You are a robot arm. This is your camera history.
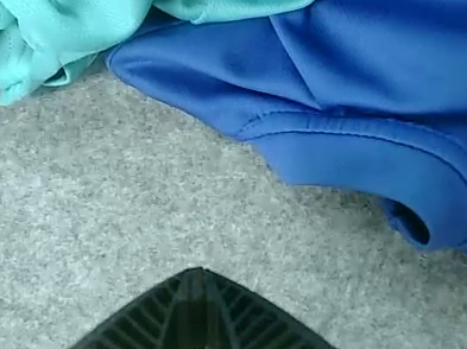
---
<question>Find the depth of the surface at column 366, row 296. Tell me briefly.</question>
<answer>Around 7.8 in.</answer>
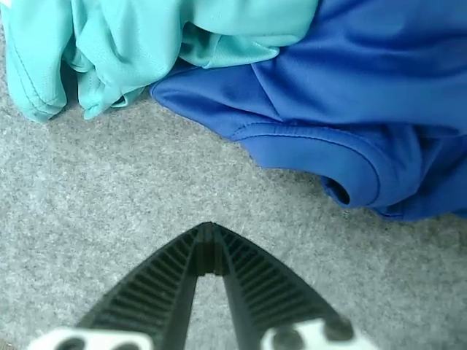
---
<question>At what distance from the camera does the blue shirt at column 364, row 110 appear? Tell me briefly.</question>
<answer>Approximately 6.1 in.</answer>
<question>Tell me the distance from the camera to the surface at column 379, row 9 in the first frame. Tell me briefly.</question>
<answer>6.9 in or so.</answer>
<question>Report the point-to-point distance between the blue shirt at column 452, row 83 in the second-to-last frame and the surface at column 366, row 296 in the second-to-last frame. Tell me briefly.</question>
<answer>approx 3.3 in</answer>
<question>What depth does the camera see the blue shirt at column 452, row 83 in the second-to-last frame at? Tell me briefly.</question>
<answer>It's roughly 6.2 in from the lens.</answer>
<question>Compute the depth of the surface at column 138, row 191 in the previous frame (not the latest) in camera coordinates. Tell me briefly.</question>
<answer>8.4 in or so.</answer>
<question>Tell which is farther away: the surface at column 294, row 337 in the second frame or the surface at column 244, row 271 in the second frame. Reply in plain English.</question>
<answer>Looks like the surface at column 244, row 271 in the second frame.</answer>
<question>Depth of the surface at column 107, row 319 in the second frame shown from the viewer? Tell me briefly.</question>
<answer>Looks like 3.2 in.</answer>
